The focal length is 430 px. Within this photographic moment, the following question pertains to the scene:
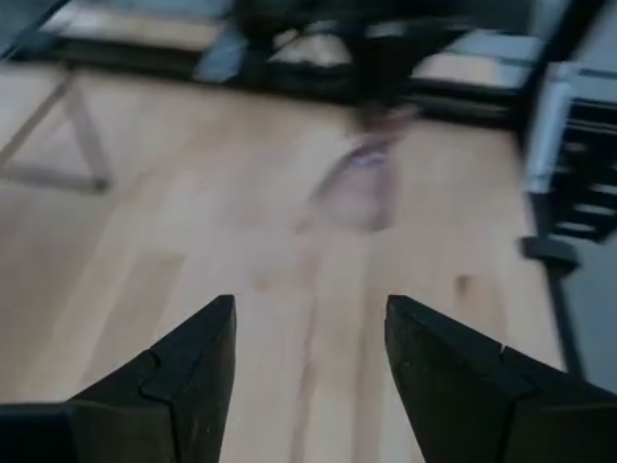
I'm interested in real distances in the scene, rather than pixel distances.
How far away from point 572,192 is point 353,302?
43.4 cm

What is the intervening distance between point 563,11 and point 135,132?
522 millimetres

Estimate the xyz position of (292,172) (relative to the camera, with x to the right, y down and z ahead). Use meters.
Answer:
(-0.021, -0.072, 0.527)

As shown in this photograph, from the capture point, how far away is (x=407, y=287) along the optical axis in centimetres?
44.3

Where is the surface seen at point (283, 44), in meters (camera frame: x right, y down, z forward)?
(-0.039, -0.283, 0.646)

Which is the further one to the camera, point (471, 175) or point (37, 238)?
point (471, 175)

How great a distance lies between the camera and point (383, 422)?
0.36 metres

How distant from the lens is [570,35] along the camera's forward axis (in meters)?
0.51

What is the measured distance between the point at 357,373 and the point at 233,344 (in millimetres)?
310

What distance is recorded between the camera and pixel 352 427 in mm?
355

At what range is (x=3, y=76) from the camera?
0.36m

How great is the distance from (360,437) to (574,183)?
51.3cm

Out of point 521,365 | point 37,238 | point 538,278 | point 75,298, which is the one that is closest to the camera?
point 521,365

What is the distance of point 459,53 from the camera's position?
719 mm

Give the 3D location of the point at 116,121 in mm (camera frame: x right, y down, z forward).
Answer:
(-260, -150, 558)

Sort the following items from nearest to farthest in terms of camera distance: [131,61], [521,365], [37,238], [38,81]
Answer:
[521,365]
[38,81]
[37,238]
[131,61]

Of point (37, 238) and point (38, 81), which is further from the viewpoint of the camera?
point (37, 238)

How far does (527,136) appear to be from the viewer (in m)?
0.59

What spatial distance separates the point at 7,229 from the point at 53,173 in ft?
0.29

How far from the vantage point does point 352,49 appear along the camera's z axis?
299 millimetres

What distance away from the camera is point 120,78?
0.62 m

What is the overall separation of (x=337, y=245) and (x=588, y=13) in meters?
0.36

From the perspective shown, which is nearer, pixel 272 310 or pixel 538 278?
pixel 272 310
